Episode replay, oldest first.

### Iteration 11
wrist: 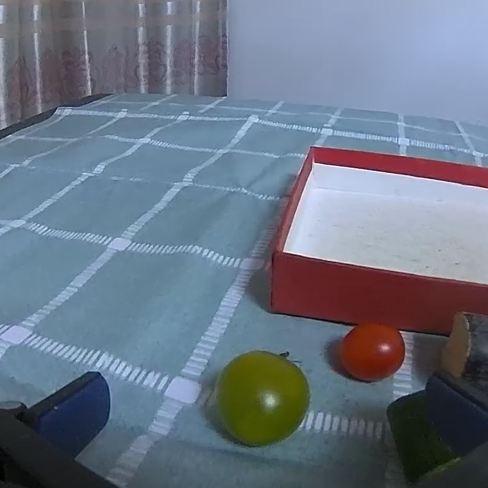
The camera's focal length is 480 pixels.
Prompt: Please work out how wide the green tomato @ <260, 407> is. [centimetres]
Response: 3.4

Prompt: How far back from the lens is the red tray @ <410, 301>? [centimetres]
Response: 21.5

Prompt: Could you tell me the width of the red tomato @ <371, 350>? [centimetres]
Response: 3.0

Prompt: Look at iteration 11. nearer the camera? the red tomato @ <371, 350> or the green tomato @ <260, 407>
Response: green tomato


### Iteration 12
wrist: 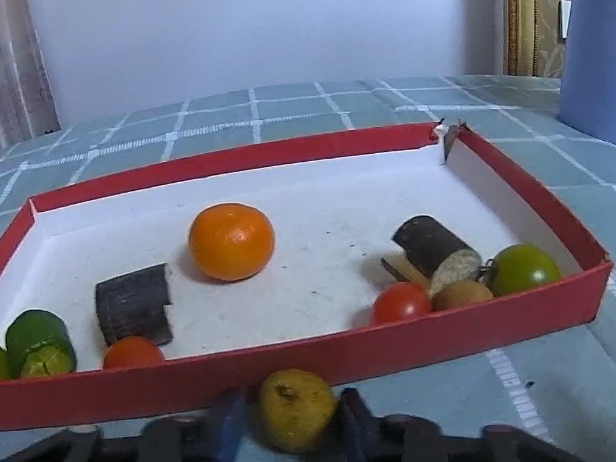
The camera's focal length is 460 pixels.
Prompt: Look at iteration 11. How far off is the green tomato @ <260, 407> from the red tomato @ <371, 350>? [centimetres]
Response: 5.9

